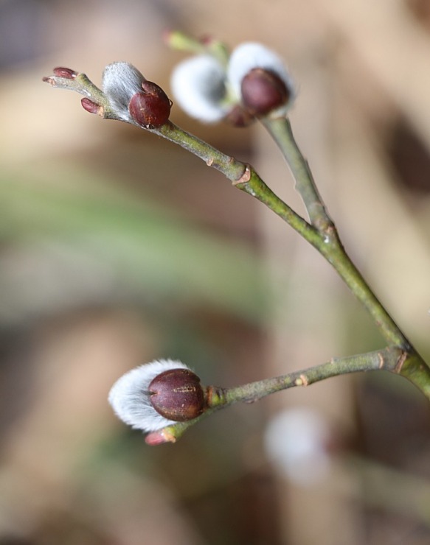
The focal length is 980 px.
Operator: How long is the green twig at (290, 381), measured along its longest visible side?
Robot: 2.9 cm
Operator: How far does the camera sit from the green twig at (290, 381)?
Robot: 11.1 cm
